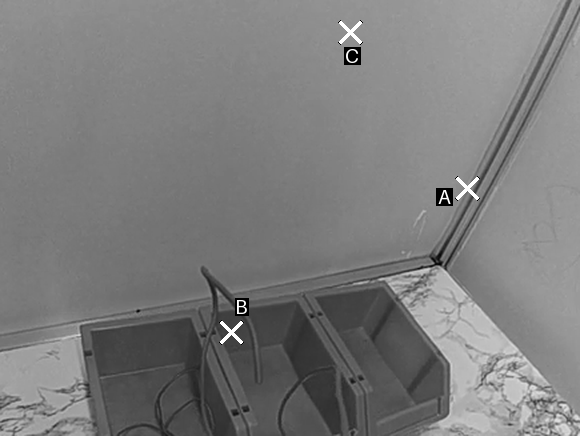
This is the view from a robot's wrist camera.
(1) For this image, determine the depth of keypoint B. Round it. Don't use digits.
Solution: Forty-seven centimetres.
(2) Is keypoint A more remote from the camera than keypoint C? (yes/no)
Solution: Yes.
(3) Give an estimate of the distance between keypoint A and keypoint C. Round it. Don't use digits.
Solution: Forty centimetres.
